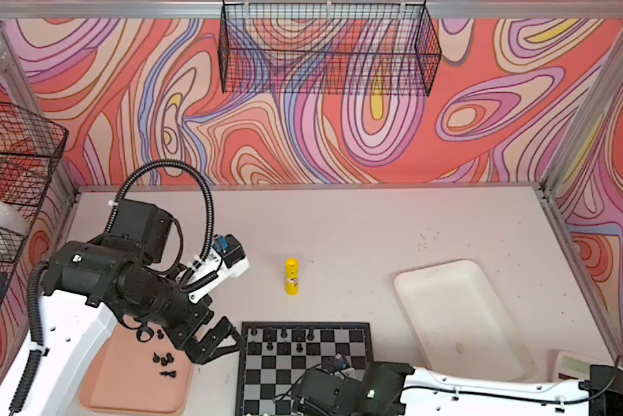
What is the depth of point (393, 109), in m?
1.132
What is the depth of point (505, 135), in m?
1.183
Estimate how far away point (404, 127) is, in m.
1.163
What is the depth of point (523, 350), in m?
0.931
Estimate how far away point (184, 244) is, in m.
0.622
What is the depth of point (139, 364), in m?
0.935
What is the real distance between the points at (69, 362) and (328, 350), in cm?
57.9
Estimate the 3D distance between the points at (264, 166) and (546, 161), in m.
0.693
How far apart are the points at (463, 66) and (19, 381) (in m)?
0.978
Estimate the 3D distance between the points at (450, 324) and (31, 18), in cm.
99.0
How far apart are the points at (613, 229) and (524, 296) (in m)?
0.230
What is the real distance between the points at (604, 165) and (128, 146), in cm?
105.9
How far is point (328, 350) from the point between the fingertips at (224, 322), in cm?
29.4
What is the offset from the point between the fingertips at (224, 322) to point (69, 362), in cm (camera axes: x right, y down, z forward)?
-10.3, -1.2, -27.7
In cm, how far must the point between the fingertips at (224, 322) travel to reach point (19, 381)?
32.4
